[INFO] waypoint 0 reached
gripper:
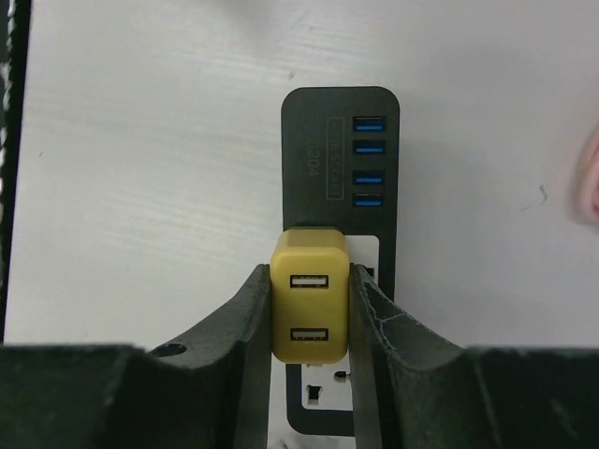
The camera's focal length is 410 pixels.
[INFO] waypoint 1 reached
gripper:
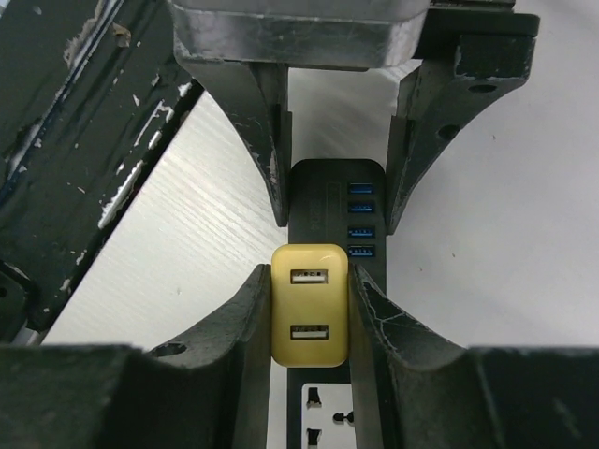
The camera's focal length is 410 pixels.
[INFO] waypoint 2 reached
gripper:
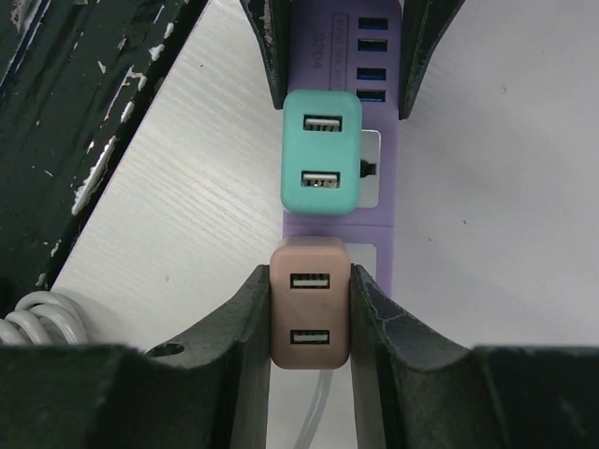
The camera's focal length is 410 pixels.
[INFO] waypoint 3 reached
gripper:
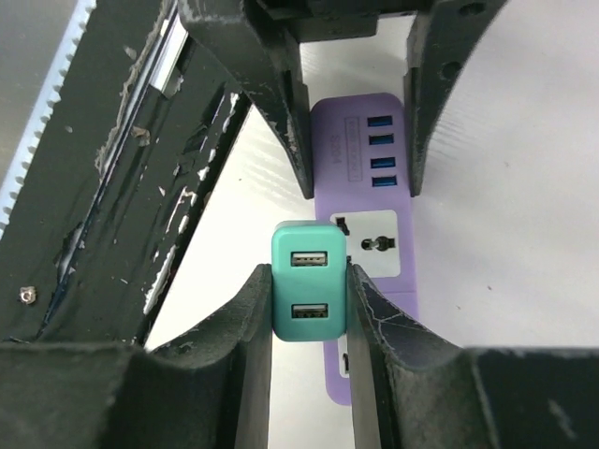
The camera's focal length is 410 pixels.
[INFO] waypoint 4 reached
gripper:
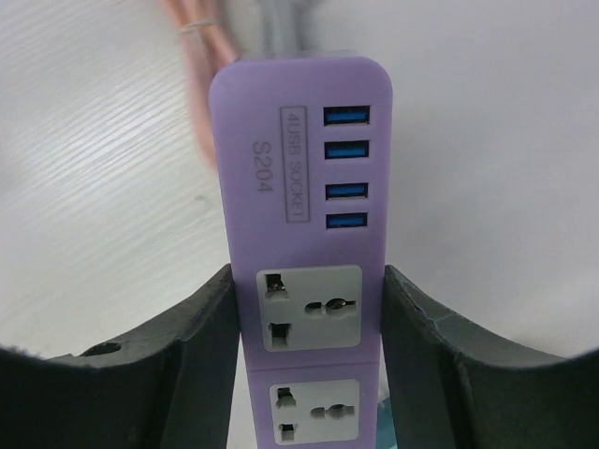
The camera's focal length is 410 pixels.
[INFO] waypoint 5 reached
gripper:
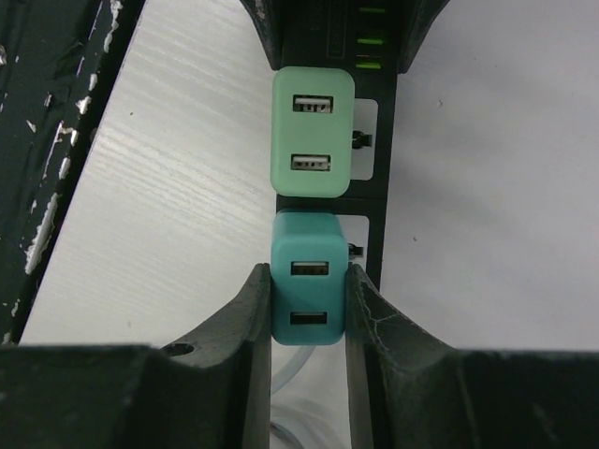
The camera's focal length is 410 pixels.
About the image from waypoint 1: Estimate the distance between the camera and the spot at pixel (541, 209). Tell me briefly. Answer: Maybe 0.224 m.
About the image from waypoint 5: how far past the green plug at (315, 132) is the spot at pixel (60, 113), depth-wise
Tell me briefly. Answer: Approximately 0.080 m.
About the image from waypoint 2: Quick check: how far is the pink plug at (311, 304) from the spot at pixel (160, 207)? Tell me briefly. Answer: Roughly 0.125 m.
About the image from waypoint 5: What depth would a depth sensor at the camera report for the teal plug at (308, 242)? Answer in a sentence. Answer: I'd say 0.129 m.
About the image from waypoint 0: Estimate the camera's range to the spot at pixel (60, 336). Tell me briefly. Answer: 0.258 m.
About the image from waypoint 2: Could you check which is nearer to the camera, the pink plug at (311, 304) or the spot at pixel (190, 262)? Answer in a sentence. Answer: The pink plug at (311, 304) is closer to the camera.
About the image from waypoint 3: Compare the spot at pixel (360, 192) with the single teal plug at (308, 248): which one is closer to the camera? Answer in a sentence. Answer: That would be the single teal plug at (308, 248).
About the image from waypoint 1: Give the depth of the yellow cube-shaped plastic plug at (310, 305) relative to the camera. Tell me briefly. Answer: Estimated at 0.133 m.
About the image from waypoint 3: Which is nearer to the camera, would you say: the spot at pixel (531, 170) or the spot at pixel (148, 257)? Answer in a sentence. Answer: The spot at pixel (531, 170) is in front.
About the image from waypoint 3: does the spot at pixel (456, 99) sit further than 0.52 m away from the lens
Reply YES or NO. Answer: NO
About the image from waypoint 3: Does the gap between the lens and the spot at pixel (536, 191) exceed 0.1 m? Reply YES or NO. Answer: YES
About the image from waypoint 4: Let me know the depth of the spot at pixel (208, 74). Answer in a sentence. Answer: It's roughly 0.244 m from the lens.
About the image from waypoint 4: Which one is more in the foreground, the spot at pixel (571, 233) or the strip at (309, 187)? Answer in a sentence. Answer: The strip at (309, 187) is the nearer one.
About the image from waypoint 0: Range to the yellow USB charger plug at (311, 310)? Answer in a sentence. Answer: Its depth is about 0.128 m.
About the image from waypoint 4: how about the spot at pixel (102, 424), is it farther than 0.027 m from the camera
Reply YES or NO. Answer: YES
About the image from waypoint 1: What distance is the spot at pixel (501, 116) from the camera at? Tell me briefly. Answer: About 0.223 m from the camera.
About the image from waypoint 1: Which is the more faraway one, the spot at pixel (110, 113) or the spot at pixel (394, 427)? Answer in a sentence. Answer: The more distant is the spot at pixel (110, 113).
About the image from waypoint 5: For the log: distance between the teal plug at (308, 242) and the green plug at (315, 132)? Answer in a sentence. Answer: The distance is about 0.034 m.
